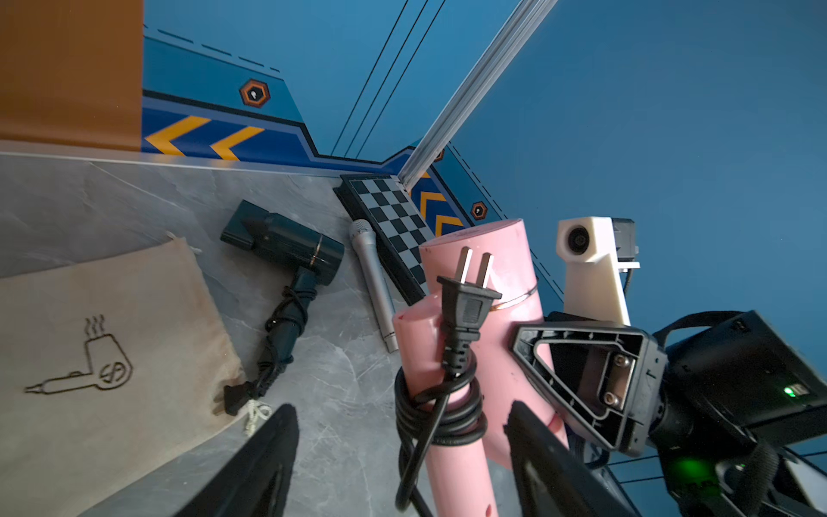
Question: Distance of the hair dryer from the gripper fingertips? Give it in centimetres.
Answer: 35.0

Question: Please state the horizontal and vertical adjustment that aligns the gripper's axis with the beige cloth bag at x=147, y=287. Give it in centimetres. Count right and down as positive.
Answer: (-27.9, 8.4)

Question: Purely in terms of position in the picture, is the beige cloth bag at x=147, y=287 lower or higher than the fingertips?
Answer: Higher

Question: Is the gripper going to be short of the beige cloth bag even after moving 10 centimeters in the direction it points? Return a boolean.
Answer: True

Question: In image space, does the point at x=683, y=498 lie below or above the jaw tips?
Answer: Below

